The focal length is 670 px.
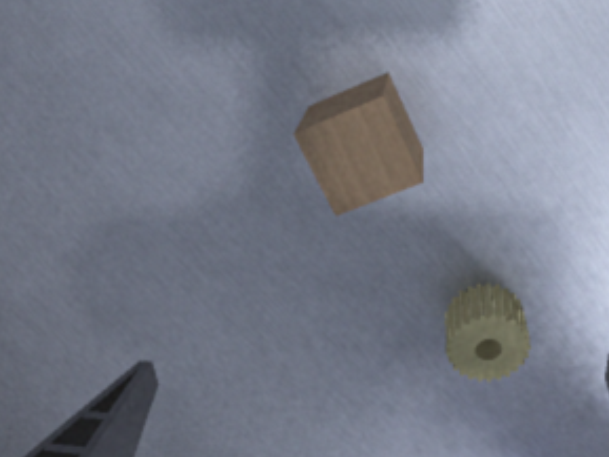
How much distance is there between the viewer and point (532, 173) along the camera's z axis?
19.2 centimetres

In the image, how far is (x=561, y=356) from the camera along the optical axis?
0.724ft

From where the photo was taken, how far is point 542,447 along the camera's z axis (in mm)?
242

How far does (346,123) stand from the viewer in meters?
0.168

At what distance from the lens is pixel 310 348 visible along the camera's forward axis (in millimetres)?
235

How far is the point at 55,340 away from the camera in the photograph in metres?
0.255

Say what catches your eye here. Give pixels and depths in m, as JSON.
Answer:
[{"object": "gear", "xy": [485, 321], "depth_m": 0.197}, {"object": "block", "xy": [361, 144], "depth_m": 0.170}]
